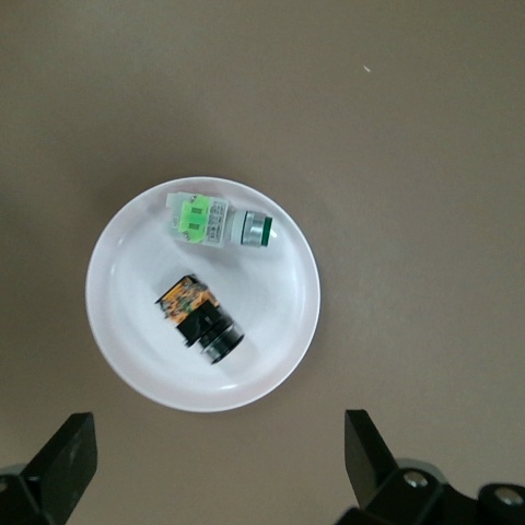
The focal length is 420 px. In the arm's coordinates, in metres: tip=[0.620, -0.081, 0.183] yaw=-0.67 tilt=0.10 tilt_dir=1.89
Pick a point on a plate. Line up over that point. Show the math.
Plate: pixel (268, 287)
Spot straight below the gripper: (250, 323)
Gap right in the picture ≈ 0.015 m
Gap up in the picture ≈ 0.030 m
Picture right, in the arm's axes = (cos(yaw), sin(yaw)) = (cos(-0.67), sin(-0.67)) = (0.784, -0.621)
Picture up, in the arm's axes = (-sin(yaw), cos(yaw)) = (0.621, 0.784)
Move = gap right × picture right + gap up × picture up = 0.015 × (0.784, -0.621) + 0.030 × (0.621, 0.784) = (0.030, 0.014) m
Goal = tip + move = (0.620, -0.081) + (0.030, 0.014) = (0.650, -0.067) m
Length of the move = √(0.030² + 0.014²) = 0.033 m
Lined up to begin with (within 0.02 m)? 0.033 ≥ 0.02, so no
